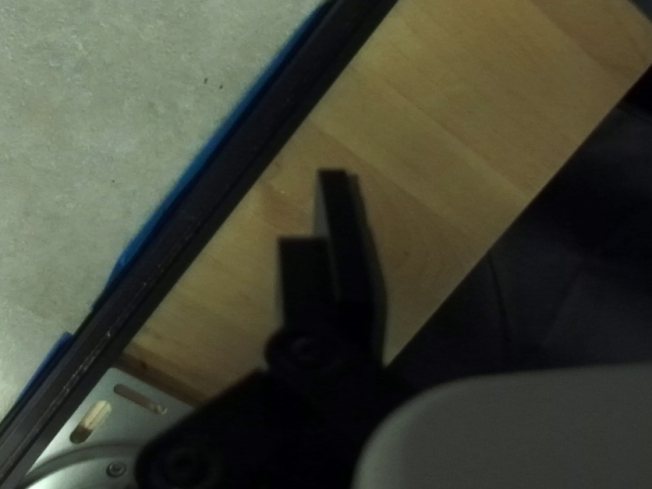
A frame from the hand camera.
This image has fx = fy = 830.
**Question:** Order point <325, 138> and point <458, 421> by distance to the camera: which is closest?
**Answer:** point <458, 421>

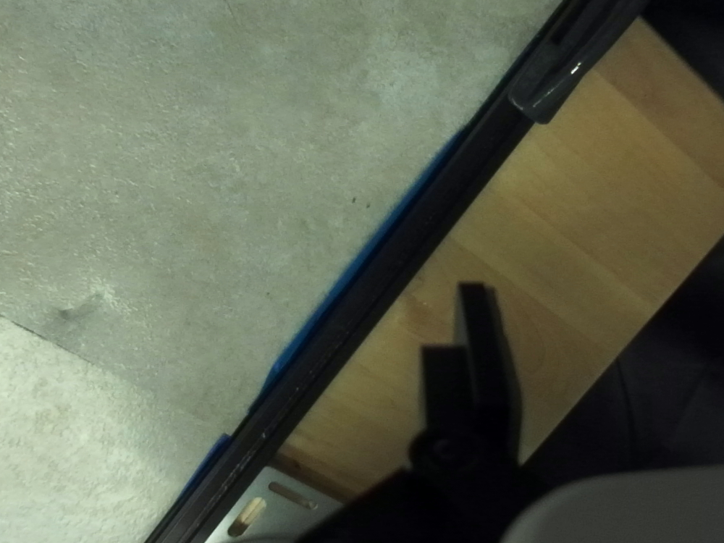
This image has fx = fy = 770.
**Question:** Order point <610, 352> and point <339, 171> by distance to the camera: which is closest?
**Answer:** point <339, 171>

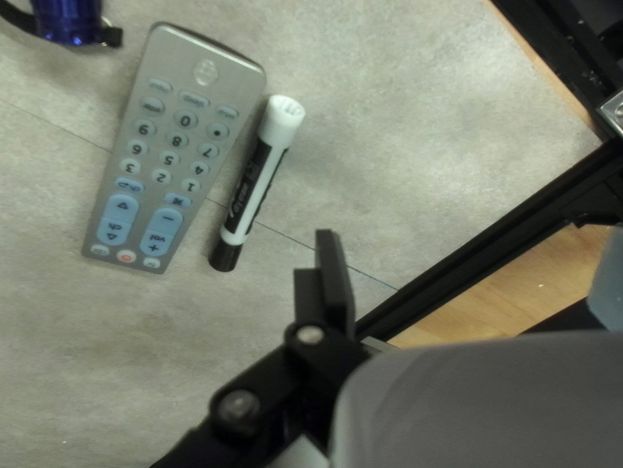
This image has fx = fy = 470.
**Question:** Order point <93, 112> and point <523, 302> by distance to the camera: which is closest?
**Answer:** point <93, 112>

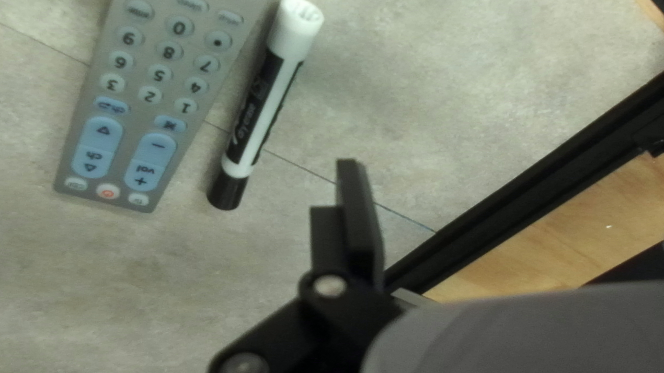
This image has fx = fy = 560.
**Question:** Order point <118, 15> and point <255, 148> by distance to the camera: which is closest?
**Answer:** point <118, 15>

